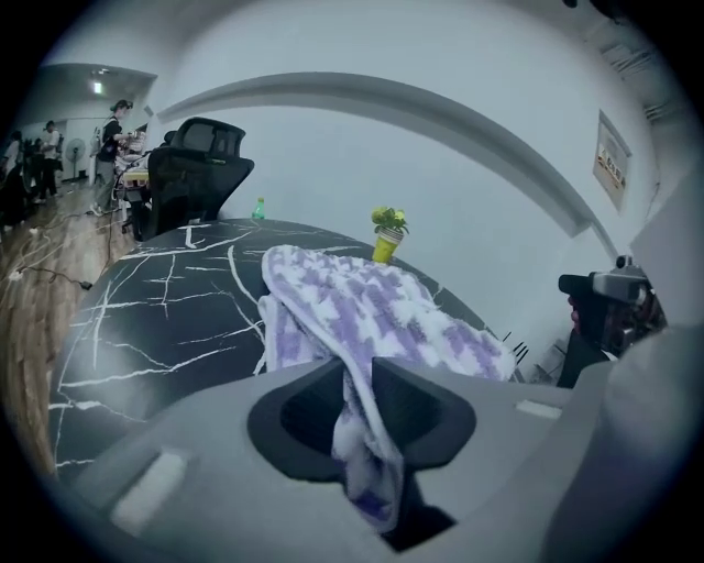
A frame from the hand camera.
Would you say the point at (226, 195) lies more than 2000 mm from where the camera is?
No
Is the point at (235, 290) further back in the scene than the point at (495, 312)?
No
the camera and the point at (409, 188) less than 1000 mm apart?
Yes
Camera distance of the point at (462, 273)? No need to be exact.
About 840 mm
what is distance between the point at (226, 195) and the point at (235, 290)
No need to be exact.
About 925 mm
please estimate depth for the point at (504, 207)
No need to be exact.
About 659 mm
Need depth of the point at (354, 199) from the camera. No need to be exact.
About 868 mm
